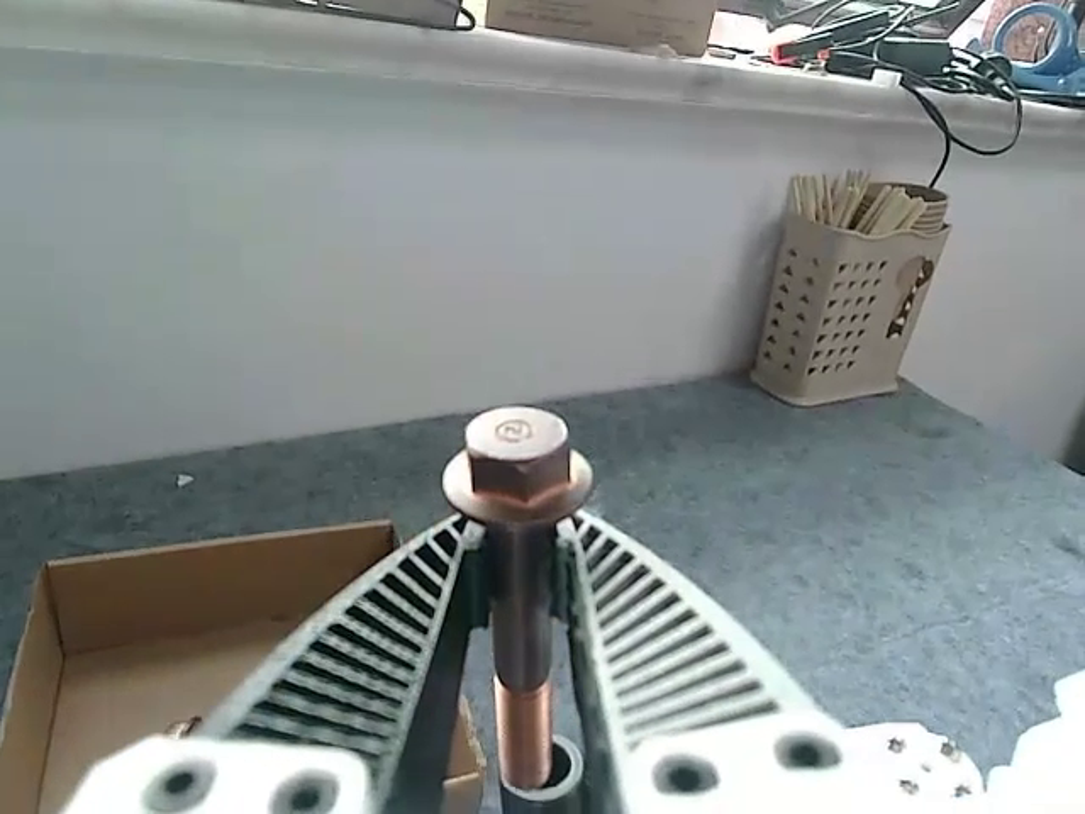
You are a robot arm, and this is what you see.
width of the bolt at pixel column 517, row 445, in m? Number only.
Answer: 0.015
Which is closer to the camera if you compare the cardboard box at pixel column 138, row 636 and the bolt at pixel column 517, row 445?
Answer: bolt
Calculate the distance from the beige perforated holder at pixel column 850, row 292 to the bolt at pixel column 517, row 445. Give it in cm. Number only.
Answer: 59.9
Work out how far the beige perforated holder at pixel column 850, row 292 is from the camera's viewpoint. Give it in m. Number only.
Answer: 0.645
